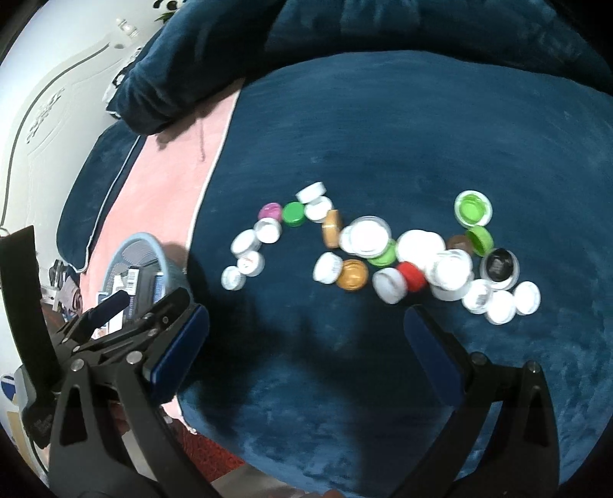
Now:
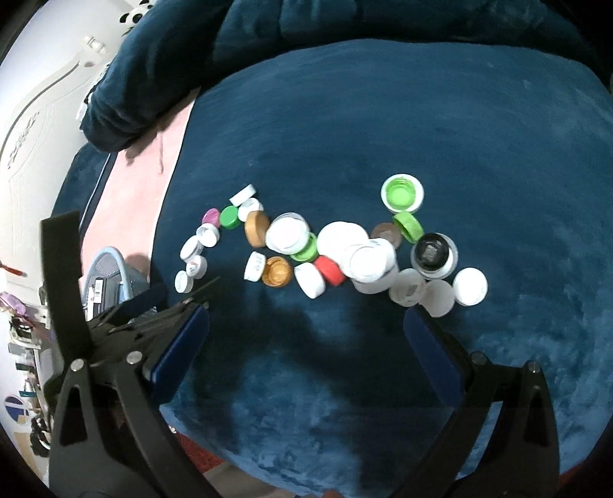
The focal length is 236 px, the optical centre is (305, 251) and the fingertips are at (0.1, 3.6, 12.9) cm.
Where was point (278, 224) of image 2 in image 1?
[359, 226]
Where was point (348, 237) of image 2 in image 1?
[429, 246]
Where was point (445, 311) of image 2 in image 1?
[508, 319]
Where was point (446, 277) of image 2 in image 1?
[509, 289]
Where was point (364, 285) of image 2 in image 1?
[445, 292]
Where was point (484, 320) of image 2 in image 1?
[533, 328]
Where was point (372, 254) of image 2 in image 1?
[458, 264]
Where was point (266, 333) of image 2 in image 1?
[337, 338]
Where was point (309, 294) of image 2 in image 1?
[387, 300]
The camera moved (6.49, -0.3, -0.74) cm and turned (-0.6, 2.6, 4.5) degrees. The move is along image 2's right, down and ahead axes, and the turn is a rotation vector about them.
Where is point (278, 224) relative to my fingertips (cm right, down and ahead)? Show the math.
Same point in image 1: (359, 226)
Lens distortion: small
Corrected for the turn = (359, 226) rotated by (0.6, -2.6, -4.5) degrees = (346, 220)
Disparity in x = 346 − 278 = 68 px
Pixels from centre = 346 − 305 = 41 px
Depth = (focal length × move right − pixels from centre × move ahead) ÷ disparity = (236 × 6.49 − 41 × (-0.74)) ÷ 68 = (1531.64 − (-30.34)) ÷ 68 = 1561.98 ÷ 68 = 23.0 cm
Right of the camera = (x − centre x) × depth ÷ focal length = (278 − 305) × 23.0 ÷ 236 = -2.6 cm
Down from the camera = (y − centre y) × depth ÷ focal length = (224 − 251) × 23.0 ÷ 236 = -2.6 cm
From the fingertips = (right, down, depth) − fingertips = (-2.6, -2.6, 23.0) − (0.1, 3.6, 12.9) = (-2.7, -6.2, 10.1) cm
Between the fingers? no
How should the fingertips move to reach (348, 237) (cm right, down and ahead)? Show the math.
Same point in image 1: (429, 246)
Lens distortion: too large to triangulate
Estimated depth ≈ 20.4 cm
Right of the camera = (x − centre x) × depth ÷ focal length = (348 − 305) × 20.4 ÷ 236 = 3.7 cm
Down from the camera = (y − centre y) × depth ÷ focal length = (237 − 251) × 20.4 ÷ 236 = -1.2 cm
From the fingertips = (right, down, depth) − fingertips = (3.7, -1.2, 20.4) − (0.1, 3.6, 12.9) = (3.6, -4.8, 7.5) cm
Between the fingers? no
